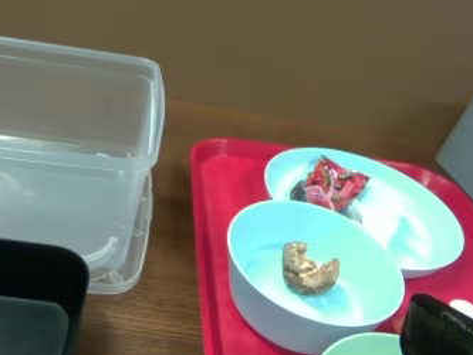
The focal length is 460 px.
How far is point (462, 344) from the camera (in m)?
0.075
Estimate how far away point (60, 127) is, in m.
0.445
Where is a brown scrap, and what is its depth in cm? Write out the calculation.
Pixel: (310, 269)
Endpoints: (283, 258), (332, 283)
Size in pixels = √((332 - 283)² + (283 - 258)²) = 55 px
Actual size ≈ 3.8 cm
Depth = focal length · actual size / size in pixels = 460 · 3.8 / 55 = 31.8 cm
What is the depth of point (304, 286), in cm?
32.5
